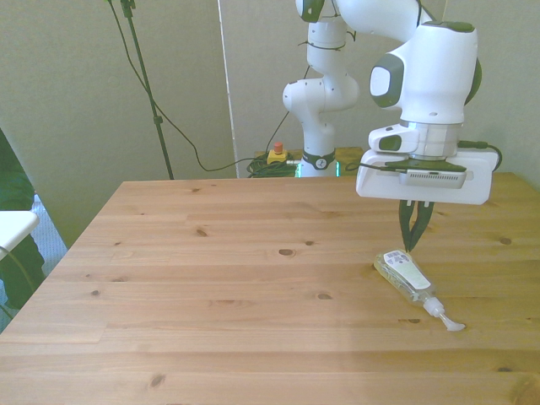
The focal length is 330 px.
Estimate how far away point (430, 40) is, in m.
0.439
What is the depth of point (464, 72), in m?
0.438
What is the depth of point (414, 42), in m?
0.466
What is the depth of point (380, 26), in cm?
65.0
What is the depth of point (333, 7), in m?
0.779
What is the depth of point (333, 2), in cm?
76.1
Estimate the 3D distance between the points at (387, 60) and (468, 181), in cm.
22.3
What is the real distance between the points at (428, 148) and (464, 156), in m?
0.065
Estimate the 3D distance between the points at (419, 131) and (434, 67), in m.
0.083
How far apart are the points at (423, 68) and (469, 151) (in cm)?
14.8
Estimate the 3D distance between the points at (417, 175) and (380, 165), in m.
0.057
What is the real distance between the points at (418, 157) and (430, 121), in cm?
5.2
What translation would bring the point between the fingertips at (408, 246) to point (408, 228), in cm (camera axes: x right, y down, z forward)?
-1.0, -3.4, -2.3
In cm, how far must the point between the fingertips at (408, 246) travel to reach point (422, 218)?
6.2
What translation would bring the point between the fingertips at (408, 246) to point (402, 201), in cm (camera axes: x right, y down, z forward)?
-2.6, -7.9, -3.7
